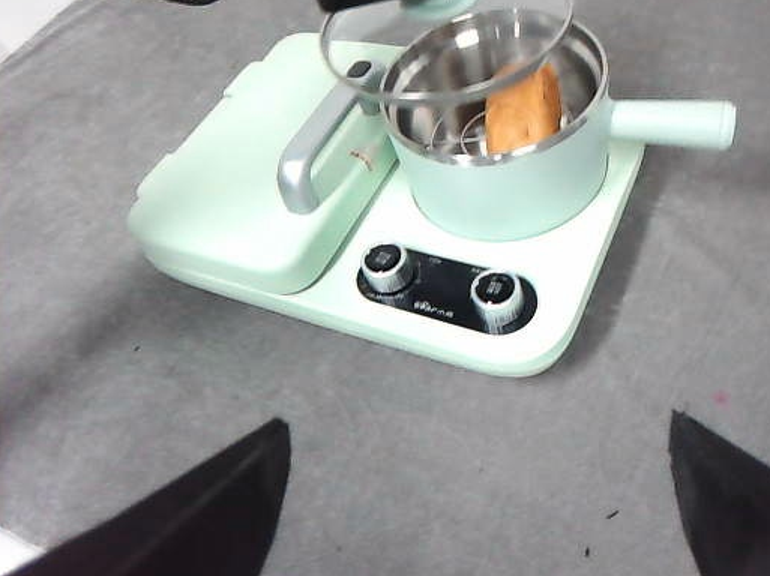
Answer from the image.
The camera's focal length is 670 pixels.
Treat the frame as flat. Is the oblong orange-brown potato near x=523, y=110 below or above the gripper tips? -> above
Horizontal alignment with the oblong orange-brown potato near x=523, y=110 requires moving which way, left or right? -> right
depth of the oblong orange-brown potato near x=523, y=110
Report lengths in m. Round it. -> about 0.45 meters
